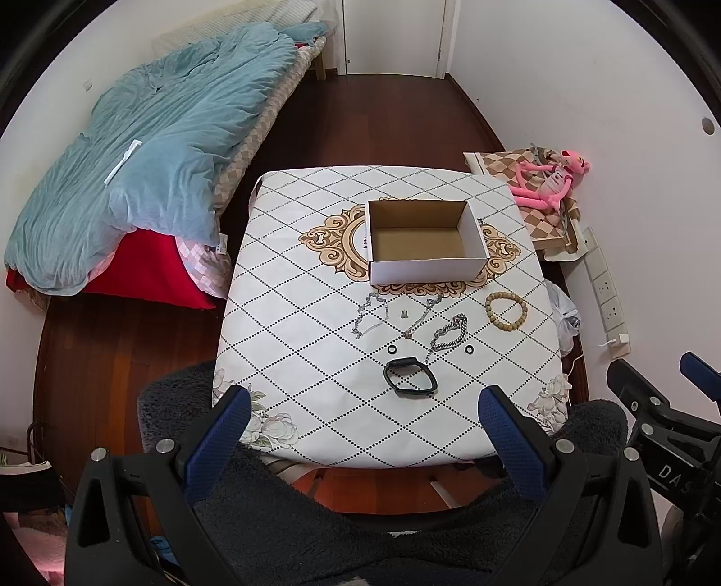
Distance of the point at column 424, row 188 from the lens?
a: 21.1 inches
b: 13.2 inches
a: 21.1 inches
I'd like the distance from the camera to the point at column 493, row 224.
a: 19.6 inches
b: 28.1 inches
a: 19.6 inches
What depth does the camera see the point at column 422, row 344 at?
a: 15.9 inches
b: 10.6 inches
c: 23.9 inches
a: 15.9 inches
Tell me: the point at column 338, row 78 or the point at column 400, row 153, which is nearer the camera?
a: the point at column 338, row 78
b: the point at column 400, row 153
b: the point at column 400, row 153
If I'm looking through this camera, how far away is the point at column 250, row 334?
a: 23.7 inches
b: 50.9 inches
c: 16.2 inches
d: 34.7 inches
c: 16.2 inches
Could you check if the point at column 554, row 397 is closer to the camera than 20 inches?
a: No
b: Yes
b: Yes
